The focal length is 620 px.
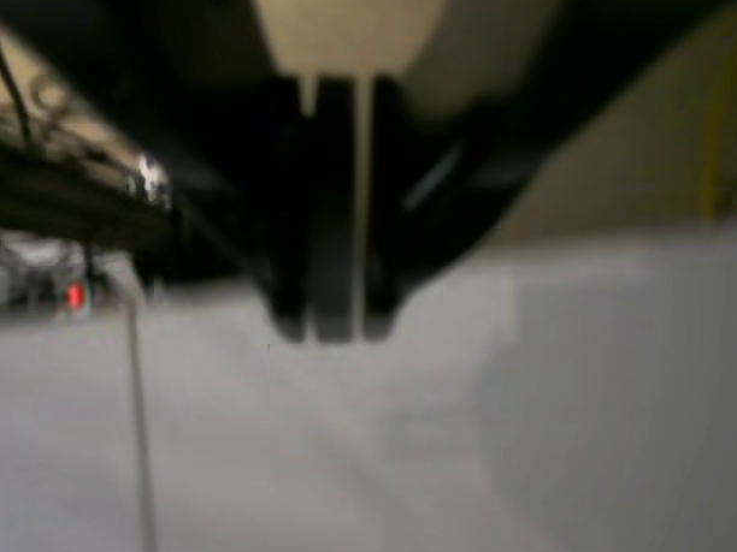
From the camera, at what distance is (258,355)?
17.7 cm

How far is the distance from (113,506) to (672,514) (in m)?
0.148

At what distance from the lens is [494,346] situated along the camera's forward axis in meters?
0.176

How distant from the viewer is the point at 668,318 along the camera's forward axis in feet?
0.575

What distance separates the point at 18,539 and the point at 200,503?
4.9 cm

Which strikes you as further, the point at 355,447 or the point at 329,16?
the point at 329,16

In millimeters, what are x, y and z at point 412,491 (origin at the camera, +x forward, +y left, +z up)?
(177, -12, -60)

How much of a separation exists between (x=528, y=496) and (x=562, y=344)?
41 millimetres

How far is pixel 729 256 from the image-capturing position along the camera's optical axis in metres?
0.178

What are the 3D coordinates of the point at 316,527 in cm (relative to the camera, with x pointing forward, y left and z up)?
(17.6, 1.5, -6.9)

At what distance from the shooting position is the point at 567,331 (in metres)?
0.175

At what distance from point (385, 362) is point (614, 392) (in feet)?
0.201

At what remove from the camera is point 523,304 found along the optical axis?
0.580ft

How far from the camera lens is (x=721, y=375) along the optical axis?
17.4cm

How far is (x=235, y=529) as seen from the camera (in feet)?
0.579

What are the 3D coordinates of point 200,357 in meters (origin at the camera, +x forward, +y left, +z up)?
(0.179, 0.049, -0.024)

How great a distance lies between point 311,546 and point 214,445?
3.8cm

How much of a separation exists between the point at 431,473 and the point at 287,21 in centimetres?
88.6

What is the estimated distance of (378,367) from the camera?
0.579ft
